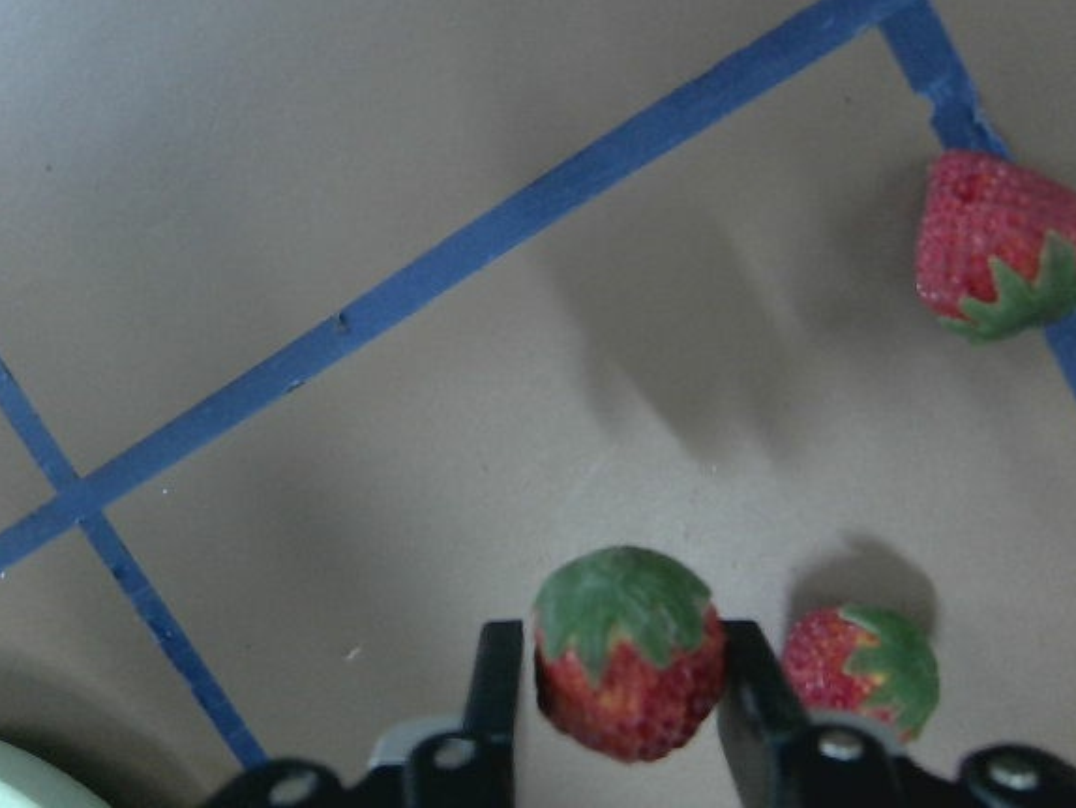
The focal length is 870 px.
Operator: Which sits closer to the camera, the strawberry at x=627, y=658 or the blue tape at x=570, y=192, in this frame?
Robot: strawberry
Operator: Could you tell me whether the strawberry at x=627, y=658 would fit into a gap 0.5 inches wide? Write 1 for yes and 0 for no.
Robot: 0
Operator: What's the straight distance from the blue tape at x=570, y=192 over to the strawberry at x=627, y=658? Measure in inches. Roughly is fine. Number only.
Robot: 4
